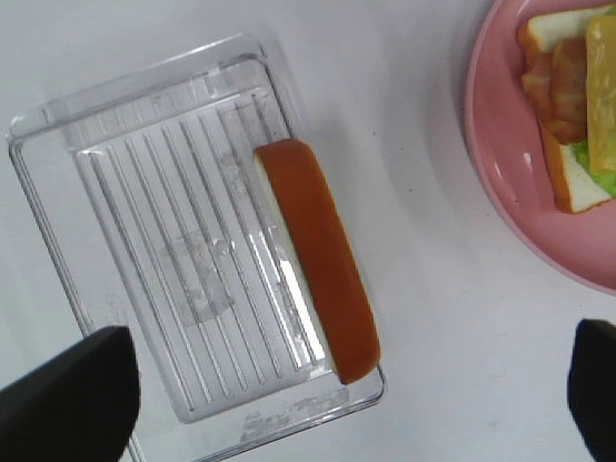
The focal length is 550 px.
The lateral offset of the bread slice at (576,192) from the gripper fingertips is 12.3cm to the right.
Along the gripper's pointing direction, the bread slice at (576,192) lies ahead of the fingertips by 18.1cm.
